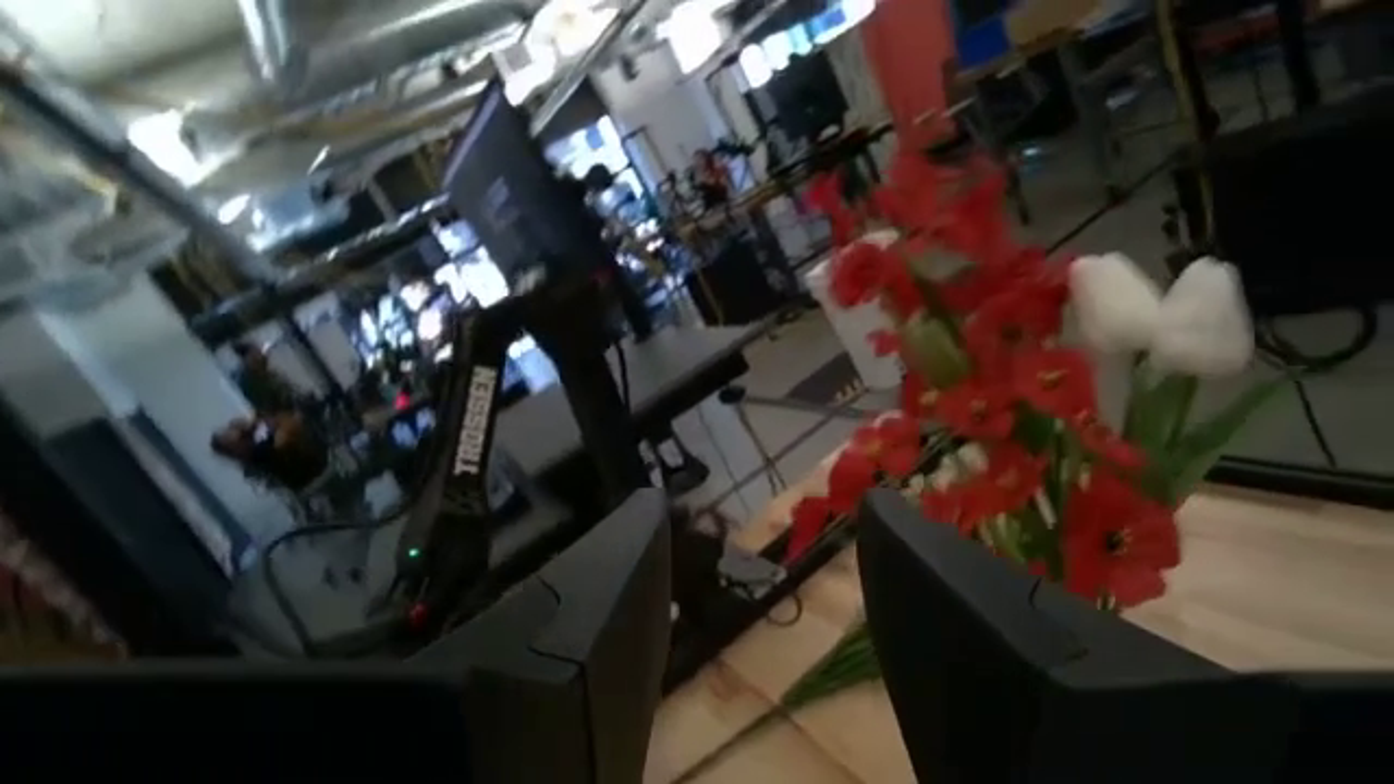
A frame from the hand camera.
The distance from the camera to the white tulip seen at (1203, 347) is 26 cm.
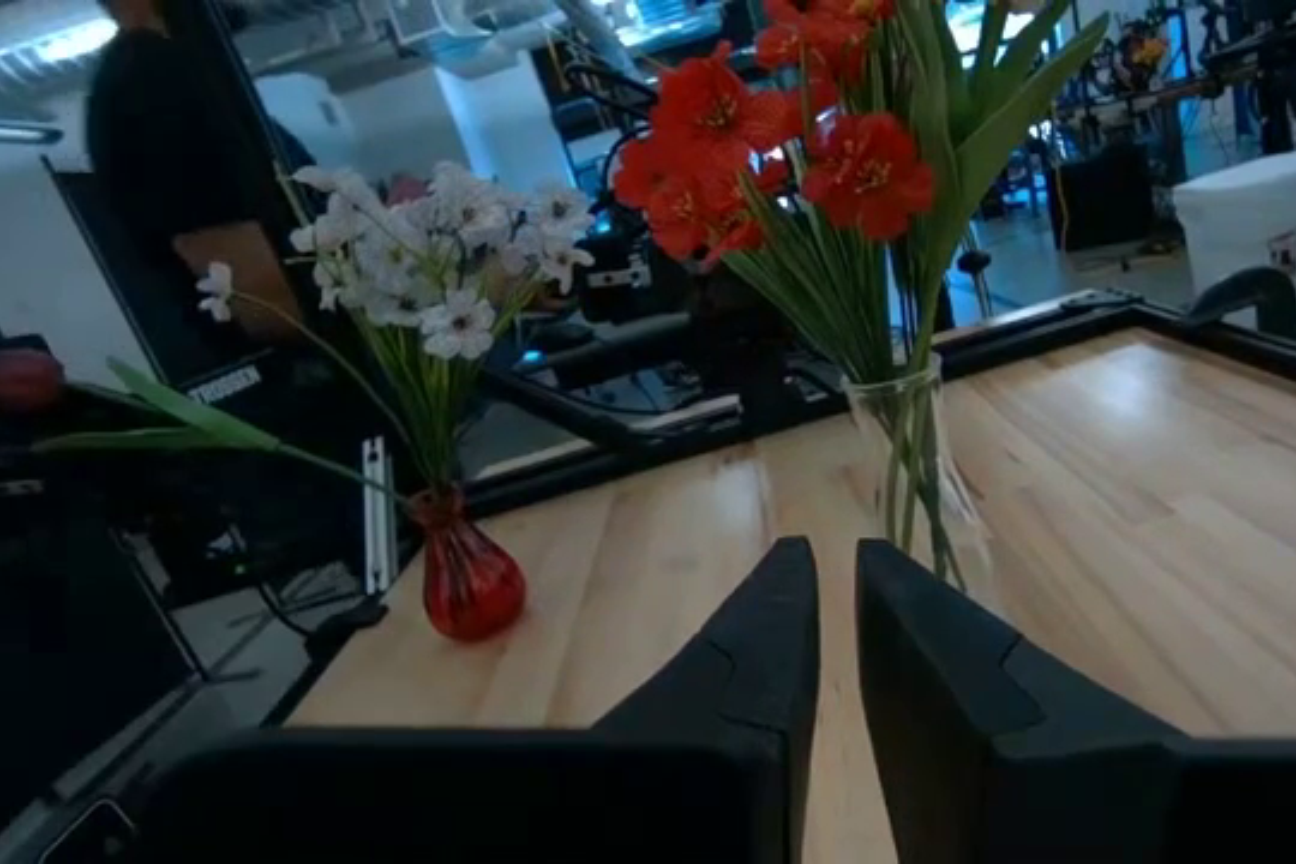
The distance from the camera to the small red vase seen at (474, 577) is 53 cm.
